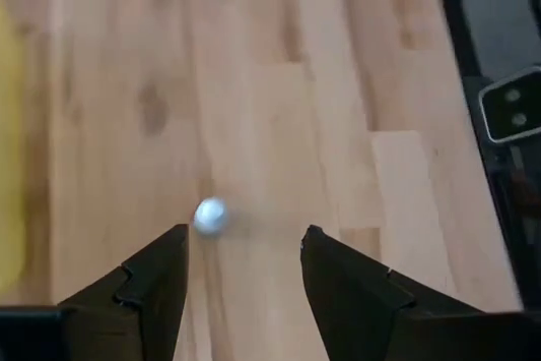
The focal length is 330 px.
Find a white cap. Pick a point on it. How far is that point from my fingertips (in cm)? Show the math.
Where the fingertips would meet: pixel (252, 244), depth ≈ 11.0 cm
White cap: pixel (210, 215), depth ≈ 17.9 cm
Ahead = object depth − fingertip depth = 17.9 − 11.0 = 6.9 cm
Right of the fingertips ≈ -1.6 cm
Down from the fingertips ≈ -0.4 cm
Straight-line distance = √(ahead² + right² + down²) = √(6.9² + (-1.6)² + (-0.4)²) = 7.1 cm
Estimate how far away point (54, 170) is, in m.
0.210
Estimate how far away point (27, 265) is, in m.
0.192
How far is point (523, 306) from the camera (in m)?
0.255
